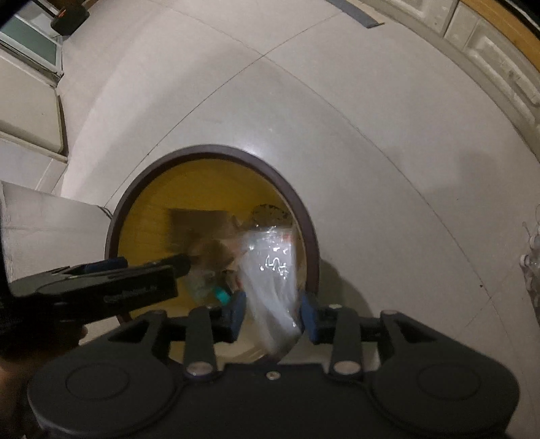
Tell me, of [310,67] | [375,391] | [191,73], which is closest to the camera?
[375,391]

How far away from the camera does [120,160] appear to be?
0.580 meters

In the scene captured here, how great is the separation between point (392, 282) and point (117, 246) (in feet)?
1.500

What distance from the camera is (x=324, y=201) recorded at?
1.559ft

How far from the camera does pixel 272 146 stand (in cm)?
50.3

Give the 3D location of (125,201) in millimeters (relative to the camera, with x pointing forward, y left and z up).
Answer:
(252, 174, 38)

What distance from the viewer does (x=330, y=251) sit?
0.466 meters

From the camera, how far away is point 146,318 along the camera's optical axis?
3.20 inches

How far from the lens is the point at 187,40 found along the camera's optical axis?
0.588 meters

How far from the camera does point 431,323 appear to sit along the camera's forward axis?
415 millimetres

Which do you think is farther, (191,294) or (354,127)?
(354,127)

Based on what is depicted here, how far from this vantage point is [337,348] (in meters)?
0.066

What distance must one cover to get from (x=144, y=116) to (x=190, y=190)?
474 mm

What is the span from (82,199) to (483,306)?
1109mm

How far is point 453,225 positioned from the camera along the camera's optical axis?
16.64 inches

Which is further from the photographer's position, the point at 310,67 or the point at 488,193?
the point at 310,67

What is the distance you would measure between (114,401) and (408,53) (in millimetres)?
768

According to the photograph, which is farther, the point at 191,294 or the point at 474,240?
the point at 474,240

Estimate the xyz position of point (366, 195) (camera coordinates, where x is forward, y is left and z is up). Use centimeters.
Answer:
(46.2, -17.5, 7.7)

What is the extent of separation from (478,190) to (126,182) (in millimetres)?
855

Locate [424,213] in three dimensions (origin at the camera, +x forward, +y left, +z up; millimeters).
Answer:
(437, -297, 43)

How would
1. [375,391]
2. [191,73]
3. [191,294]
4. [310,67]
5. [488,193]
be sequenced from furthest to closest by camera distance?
[191,73] > [310,67] > [488,193] > [191,294] > [375,391]

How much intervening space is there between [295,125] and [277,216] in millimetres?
270
